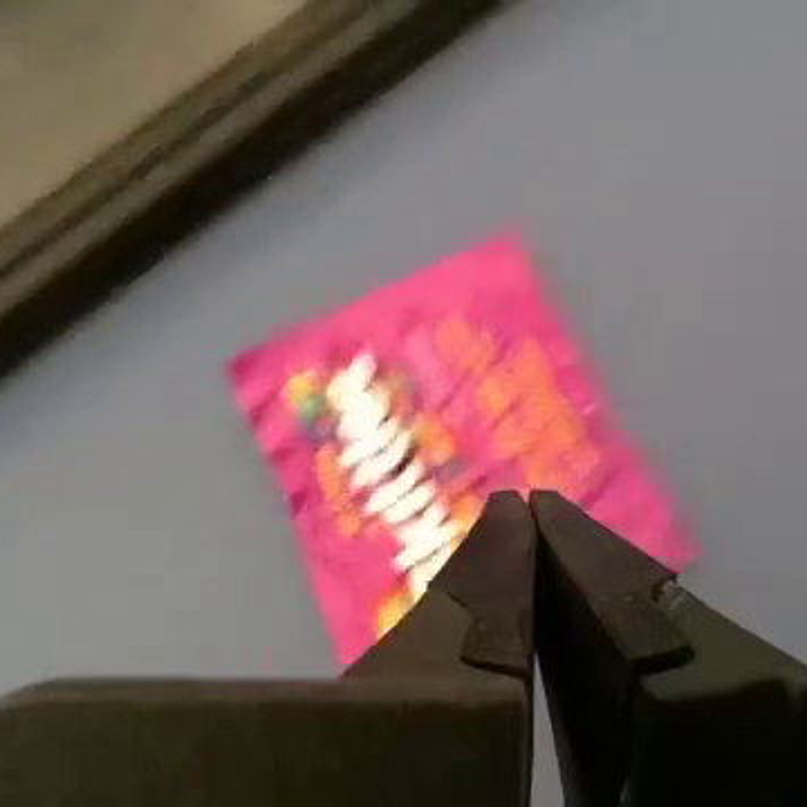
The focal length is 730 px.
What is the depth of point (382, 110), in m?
0.20
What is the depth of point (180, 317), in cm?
18.6
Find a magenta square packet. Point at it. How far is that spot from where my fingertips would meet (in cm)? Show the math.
Where the fingertips would meet: pixel (523, 537), depth ≈ 11.0 cm
Magenta square packet: pixel (422, 402), depth ≈ 15.9 cm
Ahead = object depth - fingertip depth = 15.9 - 11.0 = 4.9 cm
Right of the fingertips ≈ -1.7 cm
Down from the fingertips ≈ -2.1 cm
Distance = √(ahead² + right² + down²) = √(4.9² + (-1.7)² + (-2.1)²) = 5.6 cm
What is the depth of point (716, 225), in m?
0.17
